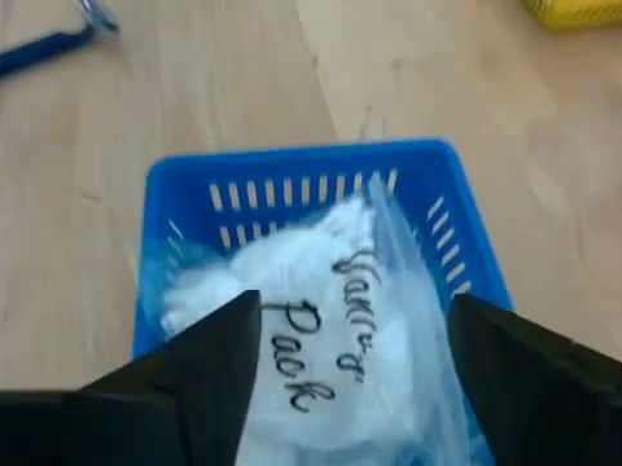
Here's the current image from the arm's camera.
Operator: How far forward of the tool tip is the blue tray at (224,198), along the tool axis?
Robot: 5.9 cm
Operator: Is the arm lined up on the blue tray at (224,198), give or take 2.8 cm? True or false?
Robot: false
